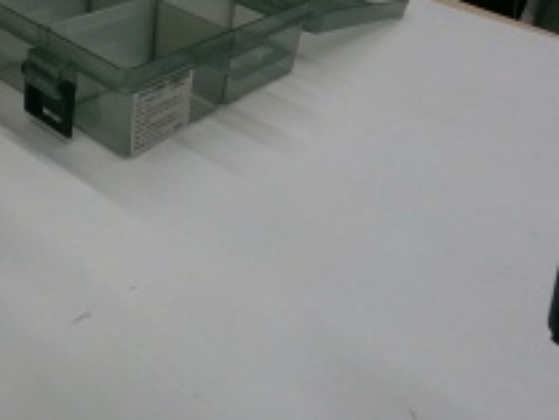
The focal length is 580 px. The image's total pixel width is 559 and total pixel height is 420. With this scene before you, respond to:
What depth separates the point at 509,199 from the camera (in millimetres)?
260

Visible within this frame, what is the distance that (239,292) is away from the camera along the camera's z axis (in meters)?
0.19

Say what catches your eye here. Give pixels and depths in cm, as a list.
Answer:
- box [110, 22]: 24.9 cm

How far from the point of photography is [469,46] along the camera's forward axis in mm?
389

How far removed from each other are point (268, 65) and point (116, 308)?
0.16 metres

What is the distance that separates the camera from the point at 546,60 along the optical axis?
393 millimetres

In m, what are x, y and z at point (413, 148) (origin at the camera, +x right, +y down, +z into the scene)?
(0.062, -0.029, 0.279)

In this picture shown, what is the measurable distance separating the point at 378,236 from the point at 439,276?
26 mm

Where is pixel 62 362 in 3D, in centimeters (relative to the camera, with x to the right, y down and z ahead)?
(-6.0, 4.2, 15.7)

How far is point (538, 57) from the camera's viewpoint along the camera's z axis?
39.3 cm

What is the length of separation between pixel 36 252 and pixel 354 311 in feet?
0.35

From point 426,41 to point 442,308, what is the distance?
0.767ft

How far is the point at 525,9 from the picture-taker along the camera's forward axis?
5.042 ft

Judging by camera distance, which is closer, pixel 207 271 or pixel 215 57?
pixel 207 271

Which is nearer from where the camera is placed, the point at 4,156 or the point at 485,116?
the point at 4,156

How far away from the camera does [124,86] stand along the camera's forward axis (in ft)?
0.68

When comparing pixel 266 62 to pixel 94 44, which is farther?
pixel 266 62

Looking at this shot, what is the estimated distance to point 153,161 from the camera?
23.5cm
